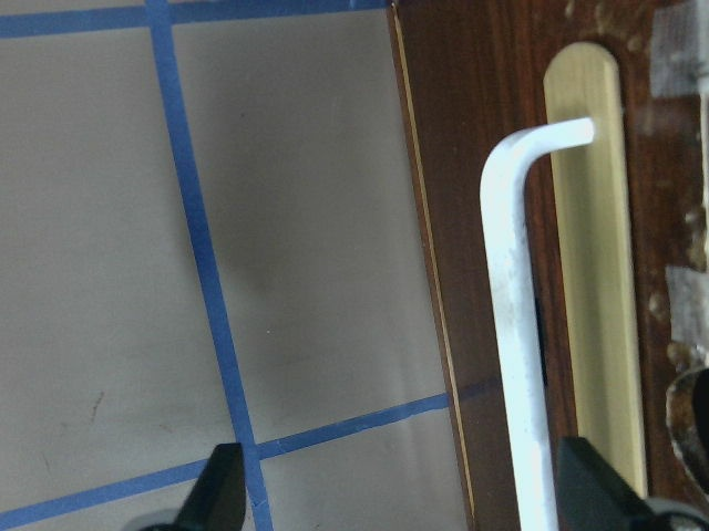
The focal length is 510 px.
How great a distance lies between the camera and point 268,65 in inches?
10.53

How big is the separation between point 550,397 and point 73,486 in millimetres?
246

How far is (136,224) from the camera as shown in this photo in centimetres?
26.1

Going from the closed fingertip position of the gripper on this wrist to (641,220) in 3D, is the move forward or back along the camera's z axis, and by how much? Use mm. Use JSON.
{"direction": "back", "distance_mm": 21}

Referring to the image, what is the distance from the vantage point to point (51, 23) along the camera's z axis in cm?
23.9

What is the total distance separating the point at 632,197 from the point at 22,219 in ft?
0.854

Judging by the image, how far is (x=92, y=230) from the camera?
0.842ft

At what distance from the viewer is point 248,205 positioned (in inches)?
10.82

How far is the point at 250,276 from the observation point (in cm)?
28.1

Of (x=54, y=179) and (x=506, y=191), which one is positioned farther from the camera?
(x=54, y=179)

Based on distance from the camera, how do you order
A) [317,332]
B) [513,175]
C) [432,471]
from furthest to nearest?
[432,471], [317,332], [513,175]

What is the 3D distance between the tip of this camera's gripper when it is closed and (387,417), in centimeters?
15.9

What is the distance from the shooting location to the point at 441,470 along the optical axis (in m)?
0.331

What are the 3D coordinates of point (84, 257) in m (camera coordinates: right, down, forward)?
(-0.137, -0.005, 0.257)

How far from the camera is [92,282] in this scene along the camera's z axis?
0.260 metres

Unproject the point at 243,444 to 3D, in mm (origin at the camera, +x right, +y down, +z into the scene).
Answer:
(-65, 101, 293)

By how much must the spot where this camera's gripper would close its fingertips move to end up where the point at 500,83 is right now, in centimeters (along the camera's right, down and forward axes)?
(4.1, -12.6, 3.2)

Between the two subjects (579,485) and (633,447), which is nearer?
(579,485)

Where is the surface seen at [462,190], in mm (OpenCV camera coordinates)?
(50, -36, 243)

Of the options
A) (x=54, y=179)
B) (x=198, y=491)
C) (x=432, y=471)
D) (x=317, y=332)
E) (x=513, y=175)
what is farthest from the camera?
(x=432, y=471)

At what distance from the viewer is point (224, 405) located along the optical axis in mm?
287

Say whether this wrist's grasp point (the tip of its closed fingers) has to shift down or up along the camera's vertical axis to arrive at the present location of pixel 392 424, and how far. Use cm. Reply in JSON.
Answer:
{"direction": "down", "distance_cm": 3.9}

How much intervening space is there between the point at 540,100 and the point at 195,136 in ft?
0.560

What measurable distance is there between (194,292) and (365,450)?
0.462 feet

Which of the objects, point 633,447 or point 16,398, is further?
point 16,398

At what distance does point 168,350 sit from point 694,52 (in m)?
0.256

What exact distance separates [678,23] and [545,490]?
13.6cm
